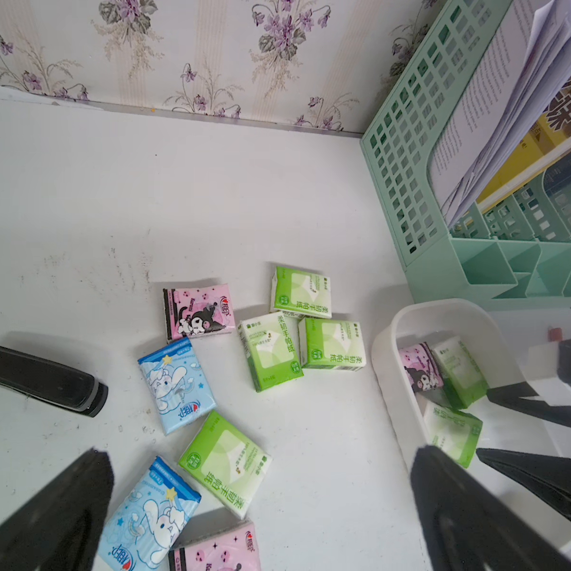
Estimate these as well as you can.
Q1. In a selfie-style mirrored version of this photo, is the pink pack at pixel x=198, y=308 on the left side?
A1. no

Q2. Would turning the camera to the left make the pink pack drift toward the edge of the frame?
A2. no

Q3. If the mint green file organizer at pixel x=528, y=254 were slid sideways to the farther side edge of the photo, which edge would it reach, left or right?
A3. left

Q4. I want a half-size crop that includes the part of the mint green file organizer at pixel x=528, y=254. Which half do I discard, left or right?
A4. left

